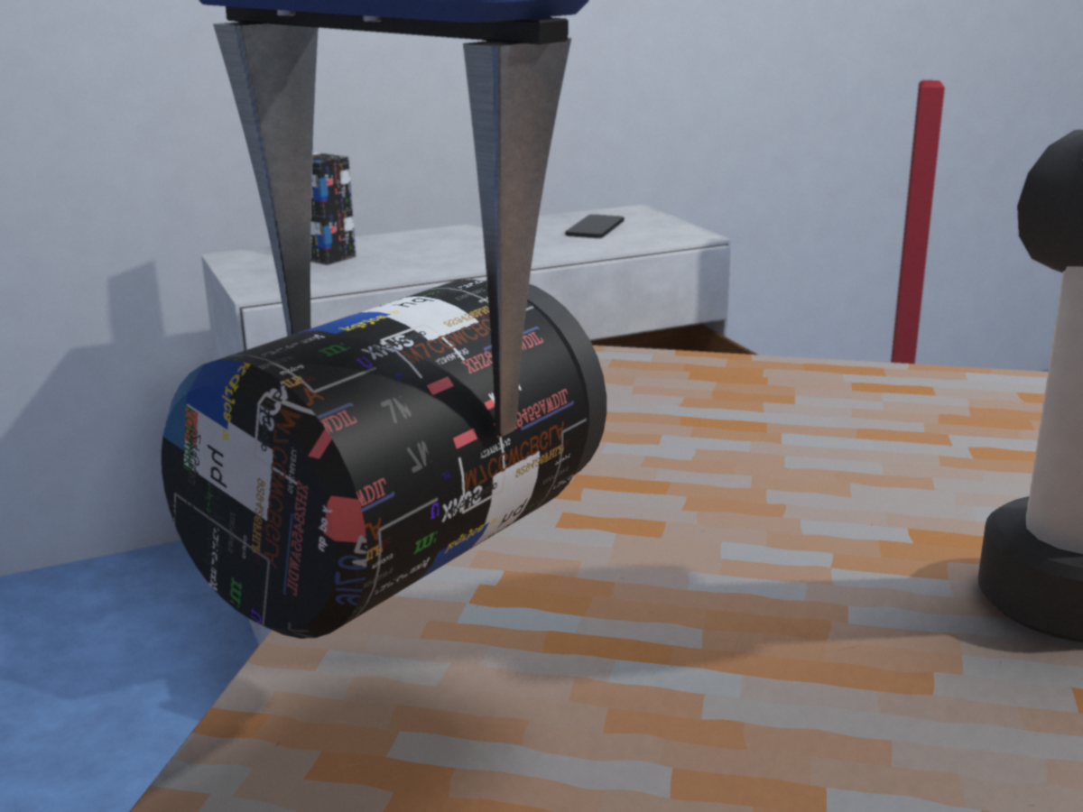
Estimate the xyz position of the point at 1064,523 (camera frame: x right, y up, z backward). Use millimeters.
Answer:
(220, -49, -503)

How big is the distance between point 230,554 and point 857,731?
24.4 centimetres

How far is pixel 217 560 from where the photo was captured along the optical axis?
36.5 centimetres

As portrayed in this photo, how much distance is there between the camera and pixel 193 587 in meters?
2.26

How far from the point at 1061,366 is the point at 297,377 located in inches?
12.63

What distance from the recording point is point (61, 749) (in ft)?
5.96

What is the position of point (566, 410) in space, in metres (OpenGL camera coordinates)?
(0.008, -0.002, -0.399)

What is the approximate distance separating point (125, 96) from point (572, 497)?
1.76 m

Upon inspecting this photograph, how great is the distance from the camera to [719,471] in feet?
2.19

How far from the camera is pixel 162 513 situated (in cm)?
240.0

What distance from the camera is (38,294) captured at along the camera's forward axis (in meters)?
2.16

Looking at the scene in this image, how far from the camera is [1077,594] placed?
0.49 meters

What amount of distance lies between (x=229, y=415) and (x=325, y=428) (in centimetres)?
3.3

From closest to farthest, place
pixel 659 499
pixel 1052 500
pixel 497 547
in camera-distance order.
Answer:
pixel 1052 500 < pixel 497 547 < pixel 659 499

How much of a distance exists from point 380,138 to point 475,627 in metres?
1.92

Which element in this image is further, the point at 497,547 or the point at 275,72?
the point at 497,547

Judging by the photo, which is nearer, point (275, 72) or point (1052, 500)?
point (275, 72)

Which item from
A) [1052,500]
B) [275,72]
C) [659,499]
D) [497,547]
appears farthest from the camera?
[659,499]

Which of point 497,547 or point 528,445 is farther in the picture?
point 497,547

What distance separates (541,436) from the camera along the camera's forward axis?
0.39 meters

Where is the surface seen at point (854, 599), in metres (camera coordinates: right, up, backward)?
(0.141, -0.087, -0.539)

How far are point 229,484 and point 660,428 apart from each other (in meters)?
0.41

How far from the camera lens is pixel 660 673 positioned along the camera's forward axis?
0.49 meters
